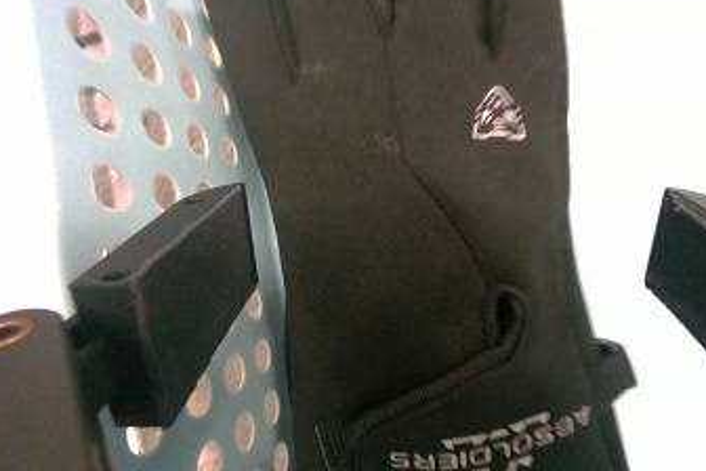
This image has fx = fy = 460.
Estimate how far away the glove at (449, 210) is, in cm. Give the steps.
Real size ≈ 7.6 cm
Edges: (279, 243), (566, 189)
Size in the image = √((566 − 279)² + (243 − 189)²) = 292 px
Distance = focal length × real size / size in the image = 460 × 7.6 / 292 = 12.0 cm
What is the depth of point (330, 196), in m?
0.113
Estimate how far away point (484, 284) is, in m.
0.109
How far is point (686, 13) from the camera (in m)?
0.139
